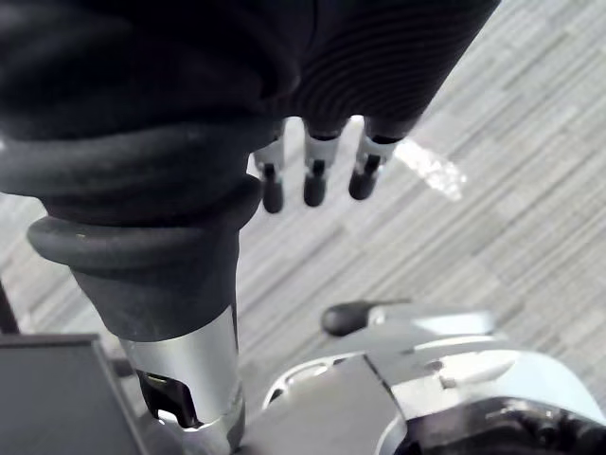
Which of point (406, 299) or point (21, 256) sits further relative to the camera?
point (21, 256)

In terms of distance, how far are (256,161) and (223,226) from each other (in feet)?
0.288

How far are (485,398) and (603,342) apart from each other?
47.7 centimetres

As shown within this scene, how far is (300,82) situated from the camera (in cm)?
7.1

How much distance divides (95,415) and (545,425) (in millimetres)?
452

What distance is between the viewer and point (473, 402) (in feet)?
0.454

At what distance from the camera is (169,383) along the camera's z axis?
2.66 inches

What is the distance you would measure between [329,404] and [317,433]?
1.8 centimetres

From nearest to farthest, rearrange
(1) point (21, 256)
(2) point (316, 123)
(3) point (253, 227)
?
1. (2) point (316, 123)
2. (3) point (253, 227)
3. (1) point (21, 256)

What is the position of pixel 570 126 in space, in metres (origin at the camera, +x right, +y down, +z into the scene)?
(0.491, -0.197, 0.505)

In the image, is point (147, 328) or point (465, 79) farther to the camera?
point (465, 79)

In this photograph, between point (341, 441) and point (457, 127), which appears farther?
point (457, 127)

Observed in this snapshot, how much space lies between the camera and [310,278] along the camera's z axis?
1.950ft

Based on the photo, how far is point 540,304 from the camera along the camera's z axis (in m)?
0.461

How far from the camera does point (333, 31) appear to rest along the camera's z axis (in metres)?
0.061

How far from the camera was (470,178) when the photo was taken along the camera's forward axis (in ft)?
1.767

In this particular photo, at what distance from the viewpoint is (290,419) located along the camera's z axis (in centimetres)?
13.1

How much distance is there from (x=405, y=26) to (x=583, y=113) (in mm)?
683

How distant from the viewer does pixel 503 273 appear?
1.599ft

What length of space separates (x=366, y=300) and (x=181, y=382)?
1.687 ft

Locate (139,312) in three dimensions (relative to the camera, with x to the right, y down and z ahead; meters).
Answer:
(-0.032, 0.015, 0.058)

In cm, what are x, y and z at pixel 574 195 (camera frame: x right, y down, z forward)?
(47.0, -7.0, 47.9)

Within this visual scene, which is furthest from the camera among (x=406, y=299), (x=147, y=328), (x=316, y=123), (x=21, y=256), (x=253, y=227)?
(x=21, y=256)
